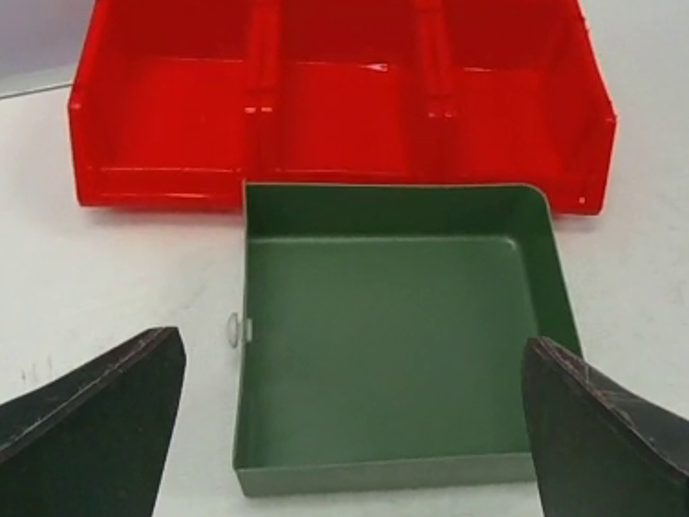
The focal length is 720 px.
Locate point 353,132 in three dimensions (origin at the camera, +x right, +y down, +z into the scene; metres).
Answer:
(0.008, -0.098, 0.562)

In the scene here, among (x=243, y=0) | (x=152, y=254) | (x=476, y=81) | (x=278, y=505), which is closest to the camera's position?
(x=278, y=505)

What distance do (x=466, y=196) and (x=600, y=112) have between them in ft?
0.370

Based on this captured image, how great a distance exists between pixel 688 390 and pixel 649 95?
0.274 metres

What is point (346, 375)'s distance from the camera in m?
0.455

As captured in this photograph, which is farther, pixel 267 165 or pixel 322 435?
pixel 267 165

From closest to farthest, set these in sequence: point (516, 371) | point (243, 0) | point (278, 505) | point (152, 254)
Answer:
point (278, 505), point (516, 371), point (152, 254), point (243, 0)

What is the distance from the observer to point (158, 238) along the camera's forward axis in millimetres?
503

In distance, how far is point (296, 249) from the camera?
19.79 inches

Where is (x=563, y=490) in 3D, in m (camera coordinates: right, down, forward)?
(0.035, 0.037, 0.113)

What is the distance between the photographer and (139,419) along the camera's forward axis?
12.7 cm

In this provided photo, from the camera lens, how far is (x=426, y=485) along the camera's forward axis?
41.1 cm

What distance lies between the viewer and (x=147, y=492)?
131 millimetres

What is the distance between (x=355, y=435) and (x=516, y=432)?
9.9cm

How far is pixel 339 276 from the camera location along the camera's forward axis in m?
0.493

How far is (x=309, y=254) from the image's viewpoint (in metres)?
0.501

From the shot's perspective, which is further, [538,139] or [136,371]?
[538,139]

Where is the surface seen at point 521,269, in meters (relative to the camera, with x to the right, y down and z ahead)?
(0.125, 0.008, 0.503)

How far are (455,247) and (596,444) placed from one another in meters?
0.418

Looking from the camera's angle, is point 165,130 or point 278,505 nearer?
point 278,505

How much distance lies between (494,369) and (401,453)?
8.4 centimetres

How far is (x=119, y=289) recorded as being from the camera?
0.480 meters

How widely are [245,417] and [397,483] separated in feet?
0.315
